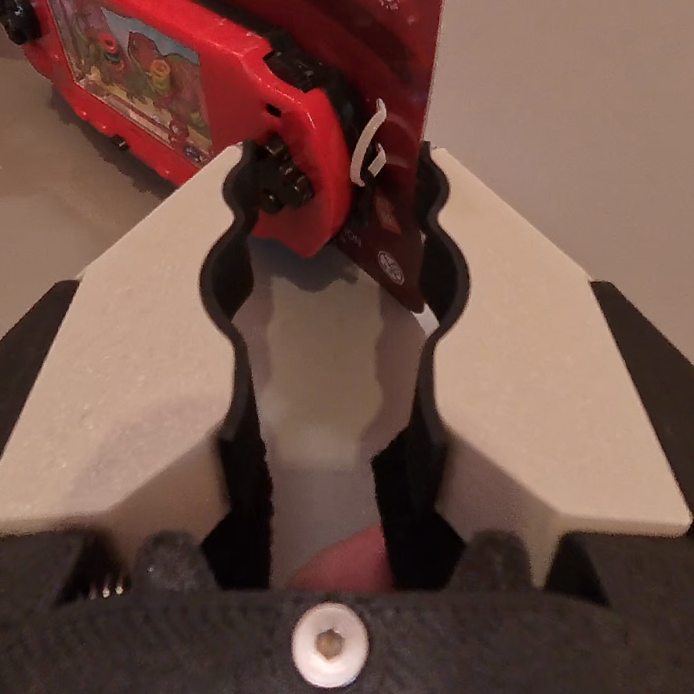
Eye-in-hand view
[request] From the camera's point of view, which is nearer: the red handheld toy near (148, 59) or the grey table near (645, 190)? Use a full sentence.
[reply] When the red handheld toy near (148, 59) and the grey table near (645, 190) are compared by distance to the camera, the closer is the red handheld toy.
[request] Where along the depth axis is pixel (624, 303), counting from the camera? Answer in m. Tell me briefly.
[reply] Along the camera's viewing axis, pixel (624, 303) is 0.091 m out.
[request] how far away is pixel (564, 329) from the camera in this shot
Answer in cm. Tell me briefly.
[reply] Measured from the camera, pixel (564, 329) is 8.6 cm away.
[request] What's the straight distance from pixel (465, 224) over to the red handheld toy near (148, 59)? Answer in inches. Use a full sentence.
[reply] Between pixel (465, 224) and the red handheld toy near (148, 59), the distance is 4.1 in.
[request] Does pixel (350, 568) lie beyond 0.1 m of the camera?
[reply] yes
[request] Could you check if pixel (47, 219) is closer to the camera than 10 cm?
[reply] no
